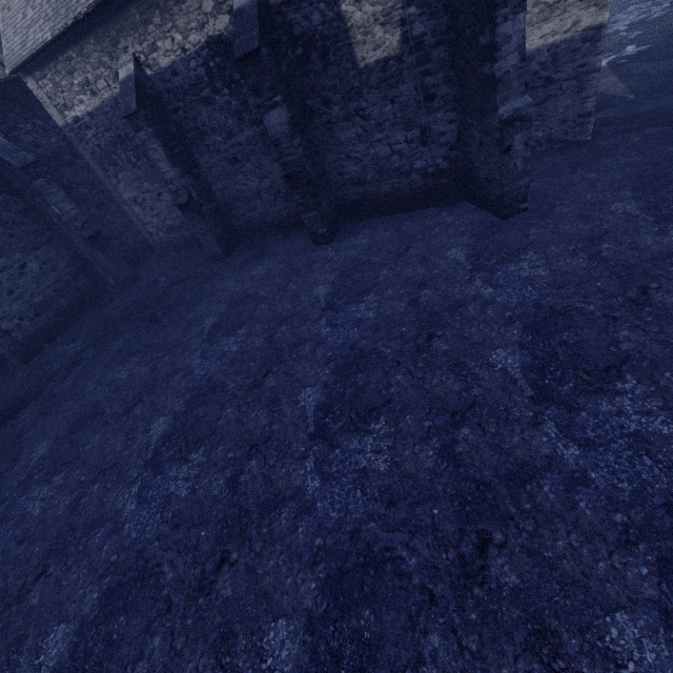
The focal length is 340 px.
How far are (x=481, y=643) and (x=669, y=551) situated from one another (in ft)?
6.47

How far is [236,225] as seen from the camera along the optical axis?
1239 centimetres

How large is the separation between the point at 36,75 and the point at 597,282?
1634cm

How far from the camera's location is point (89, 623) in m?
4.52

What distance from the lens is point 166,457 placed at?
6.21 m

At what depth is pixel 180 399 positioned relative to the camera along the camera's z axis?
7.32 m

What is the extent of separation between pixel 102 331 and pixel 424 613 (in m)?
12.2

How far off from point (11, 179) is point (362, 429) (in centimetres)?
1424

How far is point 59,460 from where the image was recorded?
7223mm

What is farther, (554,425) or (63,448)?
(63,448)

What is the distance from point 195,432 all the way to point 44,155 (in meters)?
12.6

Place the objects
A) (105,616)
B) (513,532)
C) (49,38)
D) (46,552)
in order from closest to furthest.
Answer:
1. (513,532)
2. (105,616)
3. (46,552)
4. (49,38)

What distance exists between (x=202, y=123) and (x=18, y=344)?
9.48 metres

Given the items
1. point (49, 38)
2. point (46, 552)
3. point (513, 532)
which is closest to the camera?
point (513, 532)

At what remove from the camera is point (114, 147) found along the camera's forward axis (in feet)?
38.0

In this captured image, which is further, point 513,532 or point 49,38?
point 49,38

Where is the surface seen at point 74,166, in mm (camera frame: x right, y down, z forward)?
(-10008, -6478, 12836)

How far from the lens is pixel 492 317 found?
5.98 meters

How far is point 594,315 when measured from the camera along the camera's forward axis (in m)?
5.29

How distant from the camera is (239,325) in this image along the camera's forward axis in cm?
866

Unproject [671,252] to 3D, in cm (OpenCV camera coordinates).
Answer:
(563, -141, 566)

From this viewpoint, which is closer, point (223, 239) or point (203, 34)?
point (203, 34)

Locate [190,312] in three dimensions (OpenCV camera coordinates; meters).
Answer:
(-4.38, -0.71, 10.11)
